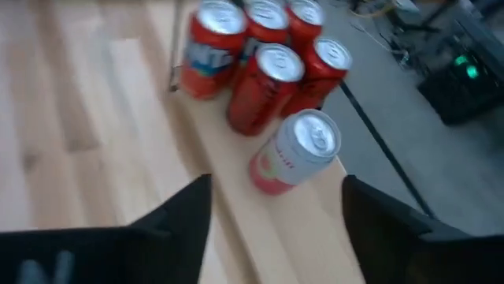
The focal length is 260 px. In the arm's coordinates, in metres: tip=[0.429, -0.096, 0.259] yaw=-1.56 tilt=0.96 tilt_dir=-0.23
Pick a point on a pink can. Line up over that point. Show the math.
Pink can: at (295, 154)
Where the gripper would land: (196, 260)
Gap right in the picture ≈ 0.067 m
Gap up in the picture ≈ 0.082 m
Picture right, in the arm's axes = (cos(yaw), sin(yaw)) = (cos(-1.56), sin(-1.56)) = (0.011, -1.000)
Picture up, in the arm's axes = (-sin(yaw), cos(yaw)) = (1.000, 0.011)
Move = gap right × picture right + gap up × picture up = 0.067 × (0.011, -1.000) + 0.082 × (1.000, 0.011) = (0.083, -0.066) m
Target = tip + move = (0.429, -0.096) + (0.083, -0.066) = (0.512, -0.162) m
Distance to move = √(0.083² + (-0.066)²) = 0.106 m
Already lined up (within 0.02 m)? 0.106 ≥ 0.02, so no
